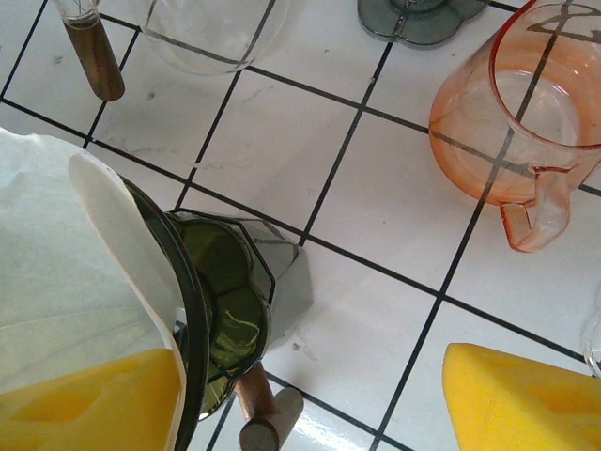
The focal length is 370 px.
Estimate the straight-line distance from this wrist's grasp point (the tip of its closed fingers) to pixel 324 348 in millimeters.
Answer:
168

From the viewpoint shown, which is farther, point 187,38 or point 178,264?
point 187,38

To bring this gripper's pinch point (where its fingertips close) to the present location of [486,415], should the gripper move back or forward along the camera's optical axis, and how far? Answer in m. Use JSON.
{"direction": "back", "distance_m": 0.021}

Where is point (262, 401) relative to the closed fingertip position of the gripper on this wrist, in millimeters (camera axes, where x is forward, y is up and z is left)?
(85, -49, 20)

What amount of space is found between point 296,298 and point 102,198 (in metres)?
0.186

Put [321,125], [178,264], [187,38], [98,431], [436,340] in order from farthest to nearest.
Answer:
[187,38]
[321,125]
[436,340]
[178,264]
[98,431]

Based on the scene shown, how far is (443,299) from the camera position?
0.797 feet

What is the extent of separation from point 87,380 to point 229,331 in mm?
93

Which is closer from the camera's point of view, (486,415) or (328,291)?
(486,415)

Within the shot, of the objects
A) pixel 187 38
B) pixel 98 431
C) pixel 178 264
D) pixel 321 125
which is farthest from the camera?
pixel 187 38

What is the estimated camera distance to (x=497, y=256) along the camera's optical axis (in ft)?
0.786

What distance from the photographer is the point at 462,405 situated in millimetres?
82

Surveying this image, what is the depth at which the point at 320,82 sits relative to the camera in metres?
0.273

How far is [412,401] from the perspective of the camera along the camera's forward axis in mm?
240

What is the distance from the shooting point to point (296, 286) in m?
0.261

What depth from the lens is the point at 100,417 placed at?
62 mm

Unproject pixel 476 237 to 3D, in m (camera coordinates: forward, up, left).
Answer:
(0.243, -0.005, -0.116)

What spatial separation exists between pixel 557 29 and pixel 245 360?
285 millimetres

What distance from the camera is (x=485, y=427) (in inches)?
2.86

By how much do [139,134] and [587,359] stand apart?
349 mm

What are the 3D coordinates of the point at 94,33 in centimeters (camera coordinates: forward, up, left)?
(21.8, 11.7, 12.2)

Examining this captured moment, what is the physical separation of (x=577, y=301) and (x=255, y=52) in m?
0.280

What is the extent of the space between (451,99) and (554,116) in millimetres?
66

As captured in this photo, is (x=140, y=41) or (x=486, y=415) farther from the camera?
(x=140, y=41)

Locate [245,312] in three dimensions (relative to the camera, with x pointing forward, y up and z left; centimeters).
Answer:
(16.4, -3.7, 2.4)

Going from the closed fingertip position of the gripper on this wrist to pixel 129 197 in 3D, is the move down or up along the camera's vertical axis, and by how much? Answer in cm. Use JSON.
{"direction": "up", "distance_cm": 4.2}

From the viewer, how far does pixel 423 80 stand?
259 mm
